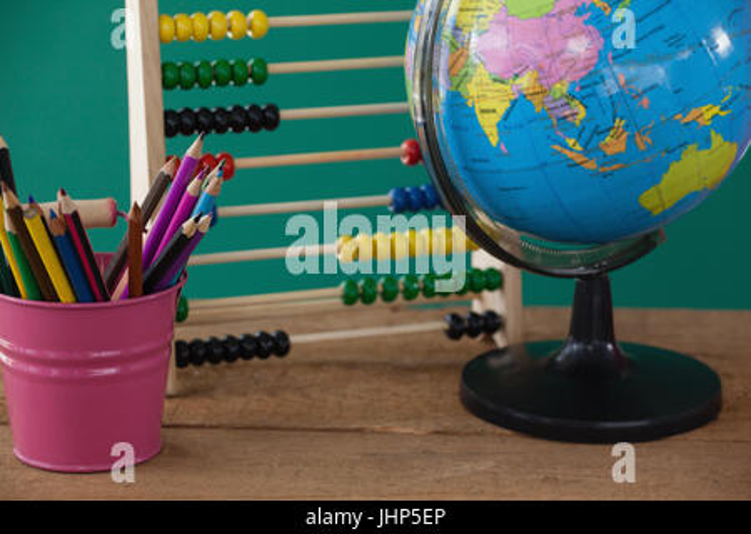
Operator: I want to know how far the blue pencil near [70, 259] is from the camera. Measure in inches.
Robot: about 32.9 inches
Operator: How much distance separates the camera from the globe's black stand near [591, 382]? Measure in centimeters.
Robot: about 95.2 centimeters
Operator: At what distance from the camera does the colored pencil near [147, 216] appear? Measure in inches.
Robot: about 35.0 inches
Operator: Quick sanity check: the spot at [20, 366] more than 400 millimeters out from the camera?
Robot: yep
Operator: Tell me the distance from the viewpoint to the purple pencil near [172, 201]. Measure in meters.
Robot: about 0.877 meters
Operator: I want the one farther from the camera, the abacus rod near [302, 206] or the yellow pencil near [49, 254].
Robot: the abacus rod
